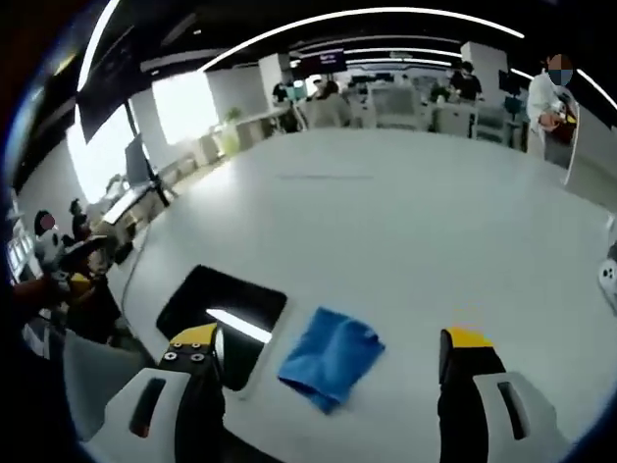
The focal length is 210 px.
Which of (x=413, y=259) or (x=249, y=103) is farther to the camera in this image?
(x=249, y=103)

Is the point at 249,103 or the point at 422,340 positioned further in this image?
the point at 249,103

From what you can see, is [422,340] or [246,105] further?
[246,105]

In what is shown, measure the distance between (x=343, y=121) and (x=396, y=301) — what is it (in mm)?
2129

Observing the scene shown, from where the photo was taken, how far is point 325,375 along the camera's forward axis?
16.6cm

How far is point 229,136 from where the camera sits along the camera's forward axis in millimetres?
3676

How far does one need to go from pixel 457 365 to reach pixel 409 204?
1.270ft

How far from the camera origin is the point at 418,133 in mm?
823

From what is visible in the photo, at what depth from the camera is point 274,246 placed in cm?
37.7

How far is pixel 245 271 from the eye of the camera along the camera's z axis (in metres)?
0.342

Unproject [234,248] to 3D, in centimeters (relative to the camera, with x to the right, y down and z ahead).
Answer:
(-14.8, 3.4, 39.7)

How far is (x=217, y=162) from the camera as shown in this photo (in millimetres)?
4071

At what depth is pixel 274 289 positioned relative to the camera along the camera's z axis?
29.2 cm

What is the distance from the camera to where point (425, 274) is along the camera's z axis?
0.847 feet

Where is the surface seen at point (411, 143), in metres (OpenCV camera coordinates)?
(0.408, -0.359, 0.705)

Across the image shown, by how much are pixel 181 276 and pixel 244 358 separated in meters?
0.247

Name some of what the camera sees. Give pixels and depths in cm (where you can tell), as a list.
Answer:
- blue cloth [331, 357]: 18.6 cm
- white table [419, 232]: 32.4 cm
- seemingly black mirror [224, 311]

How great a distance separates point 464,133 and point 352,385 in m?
3.065
